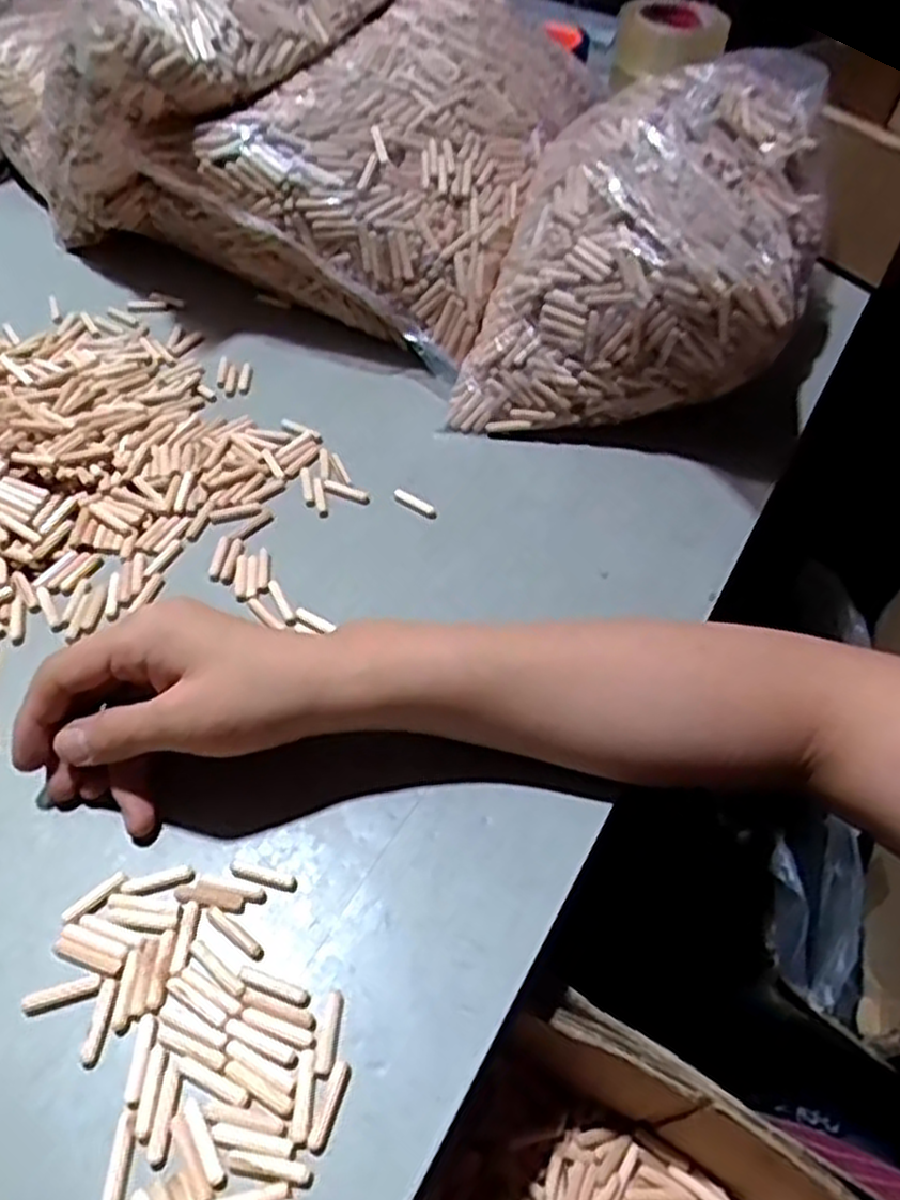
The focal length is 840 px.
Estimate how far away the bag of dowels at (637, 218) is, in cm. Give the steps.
Endpoints: (447, 427), (824, 68)
Physical size ~ 33.8 cm
Size in pixels = sqrt((824 - 447)**2 + (427 - 68)**2) = 521 px
Depth = focal length * physical size / size in pixels = 840 * 33.8 / 521 = 54.5 cm
